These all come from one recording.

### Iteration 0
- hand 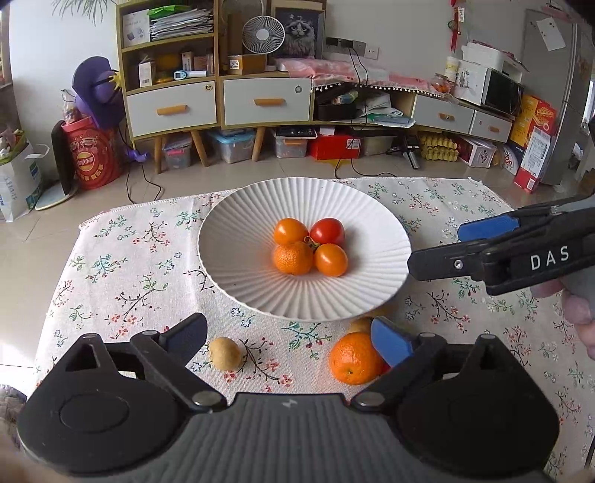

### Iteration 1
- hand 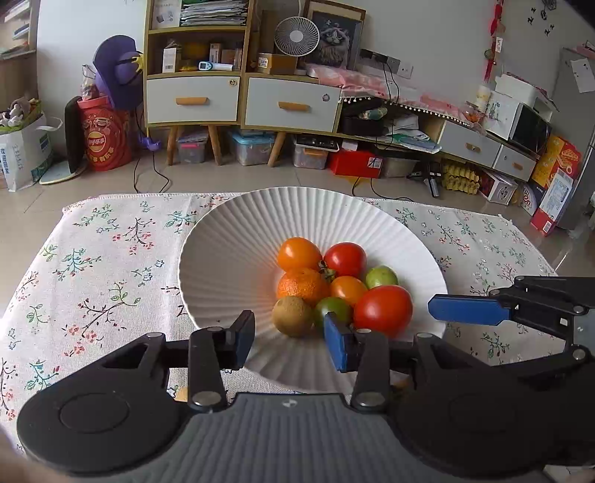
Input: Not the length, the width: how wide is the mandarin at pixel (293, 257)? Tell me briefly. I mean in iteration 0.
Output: Side to side, the width of the mandarin at pixel (293, 257) is about 0.038 m.
